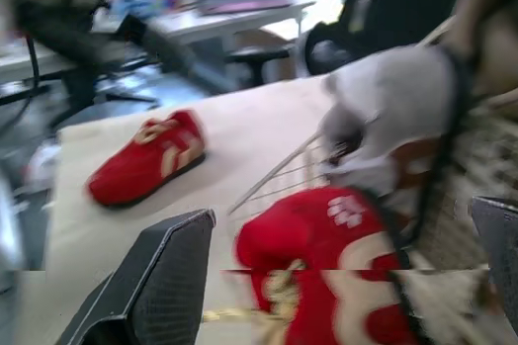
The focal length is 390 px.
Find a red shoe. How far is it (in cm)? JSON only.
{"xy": [166, 149], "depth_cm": 47.6}
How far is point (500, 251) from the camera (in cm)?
9.0
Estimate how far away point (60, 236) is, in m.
0.422
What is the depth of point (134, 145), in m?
0.469
